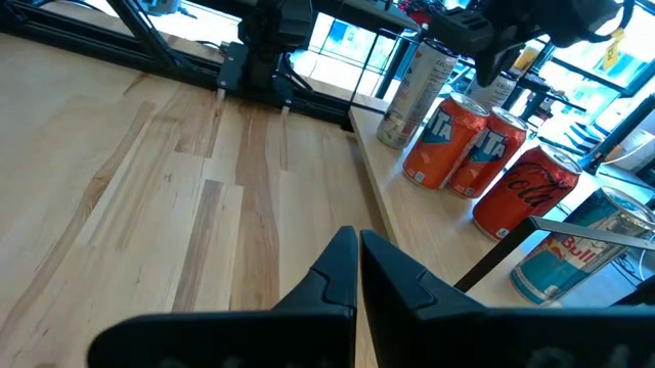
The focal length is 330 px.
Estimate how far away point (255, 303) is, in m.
0.29
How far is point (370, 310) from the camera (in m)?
0.09
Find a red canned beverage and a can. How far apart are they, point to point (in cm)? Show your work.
Red canned beverage: at (501, 139), depth ~ 41.7 cm
Can: at (453, 129), depth ~ 40.5 cm
Gap in the image plane ~ 6.6 cm
Depth gap = 41.7 - 40.5 = 1.2 cm
Total distance = sqrt(gap in the image plane**2 + depth gap**2) = sqrt(6.6**2 + 1.2**2) = 6.7 cm
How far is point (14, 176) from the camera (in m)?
0.30
